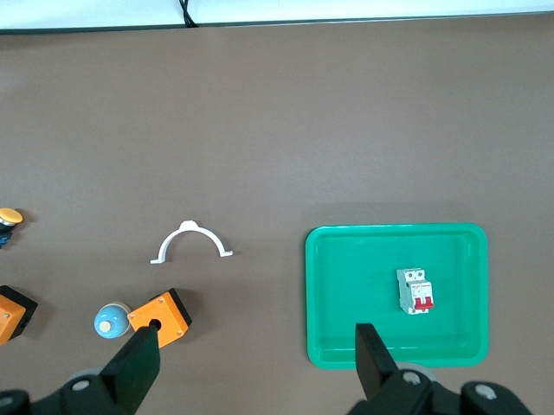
Operator: teleop here, will the green tray located at column 352, row 261 fit between the pads at 14 centimeters open?
(A) Yes
(B) No
Robot: (B) No
Operator: The green tray located at column 352, row 261 is how far from the camera?
(A) 38.1 centimeters
(B) 63.6 centimeters
Robot: (B) 63.6 centimeters
